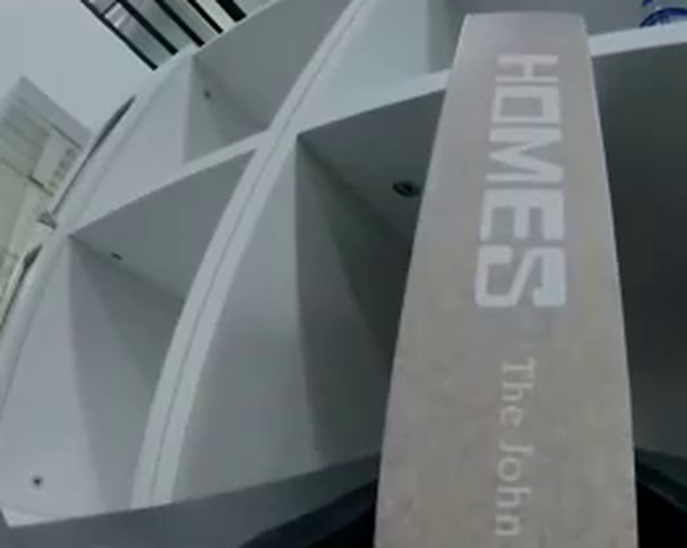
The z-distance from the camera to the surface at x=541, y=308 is 0.07 metres.
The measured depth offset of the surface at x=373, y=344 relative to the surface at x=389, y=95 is 0.06 metres.
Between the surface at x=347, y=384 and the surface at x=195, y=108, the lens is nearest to the surface at x=347, y=384.
